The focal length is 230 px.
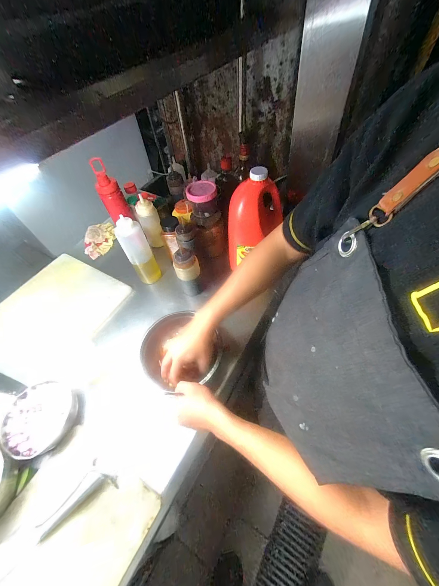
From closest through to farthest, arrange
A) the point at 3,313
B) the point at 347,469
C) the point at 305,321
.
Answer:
the point at 347,469
the point at 305,321
the point at 3,313

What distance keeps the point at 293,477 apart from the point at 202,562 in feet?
3.861

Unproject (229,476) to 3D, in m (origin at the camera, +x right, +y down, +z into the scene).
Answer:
(0.052, 0.936, 1.157)

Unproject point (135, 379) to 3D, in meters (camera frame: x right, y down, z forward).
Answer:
(-0.215, 0.222, 0.585)

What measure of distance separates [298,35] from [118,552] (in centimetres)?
110.1

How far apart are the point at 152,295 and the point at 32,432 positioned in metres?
0.421

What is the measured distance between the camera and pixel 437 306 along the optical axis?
0.532 feet

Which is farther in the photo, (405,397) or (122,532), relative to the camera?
(122,532)

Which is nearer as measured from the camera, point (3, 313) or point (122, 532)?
point (122, 532)

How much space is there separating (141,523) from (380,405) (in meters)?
0.469

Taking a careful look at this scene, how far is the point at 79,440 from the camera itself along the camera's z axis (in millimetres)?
496

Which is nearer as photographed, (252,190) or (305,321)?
(305,321)

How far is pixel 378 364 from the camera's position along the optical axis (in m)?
0.197

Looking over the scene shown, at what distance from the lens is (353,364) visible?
230 millimetres

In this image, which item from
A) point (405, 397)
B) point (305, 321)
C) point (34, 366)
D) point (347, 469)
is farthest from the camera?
point (34, 366)

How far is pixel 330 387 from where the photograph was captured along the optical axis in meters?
0.245

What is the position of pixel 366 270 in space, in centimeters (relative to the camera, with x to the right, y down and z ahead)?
(13.7, -2.1, 21.2)

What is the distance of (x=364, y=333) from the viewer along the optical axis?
0.214 m

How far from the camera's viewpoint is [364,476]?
20.9 centimetres

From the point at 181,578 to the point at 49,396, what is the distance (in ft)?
3.563

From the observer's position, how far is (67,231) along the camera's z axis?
40.42 inches

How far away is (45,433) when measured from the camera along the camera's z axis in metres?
0.489

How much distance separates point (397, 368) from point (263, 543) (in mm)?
1393
